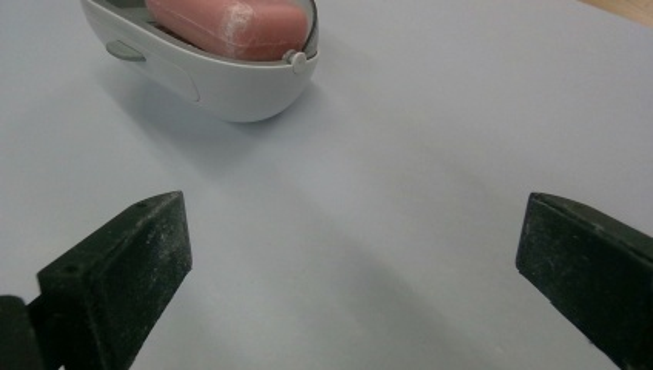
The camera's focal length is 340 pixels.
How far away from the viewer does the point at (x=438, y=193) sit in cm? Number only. 17.1
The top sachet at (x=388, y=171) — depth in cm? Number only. not in this picture
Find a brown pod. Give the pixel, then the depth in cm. no brown pod in this image
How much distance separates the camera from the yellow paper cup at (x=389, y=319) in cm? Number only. no yellow paper cup visible
